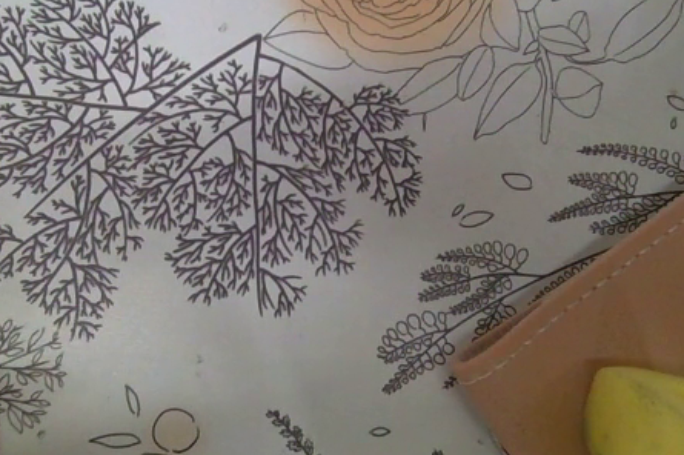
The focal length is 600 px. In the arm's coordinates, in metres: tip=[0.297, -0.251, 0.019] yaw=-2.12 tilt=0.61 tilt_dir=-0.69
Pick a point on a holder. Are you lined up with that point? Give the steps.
Holder: at (641, 325)
Where the gripper would land if lowered straight down: (285, 398)
Offset right in the picture ~ 0.056 m
Offset up in the picture ~ 0.011 m
Picture right, in the arm's axes = (cos(yaw), sin(yaw)) = (cos(-2.12), sin(-2.12)) = (-0.522, -0.853)
Picture up, in the arm's axes = (-sin(yaw), cos(yaw)) = (0.853, -0.522)
Move = offset right * picture right + offset up * picture up = 0.056 * (-0.522, -0.853) + 0.011 * (0.853, -0.522) = (-0.020, -0.054) m
New position = tip + move = (0.297, -0.251) + (-0.020, -0.054) = (0.277, -0.305) m
Distance to move = sqrt((-0.020)**2 + (-0.054)**2) = 0.058 m
Lined up (within 0.02 m)? 0.058 >= 0.02, so no
